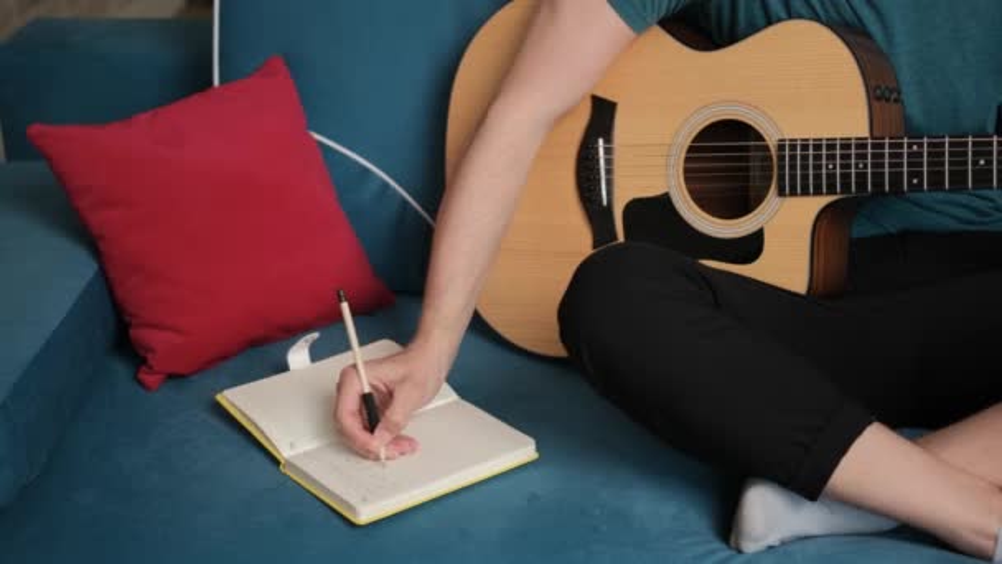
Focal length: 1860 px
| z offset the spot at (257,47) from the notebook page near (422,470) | 0.5 m. |
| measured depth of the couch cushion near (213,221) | 2.1 m. |
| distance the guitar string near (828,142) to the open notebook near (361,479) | 0.6 m. |
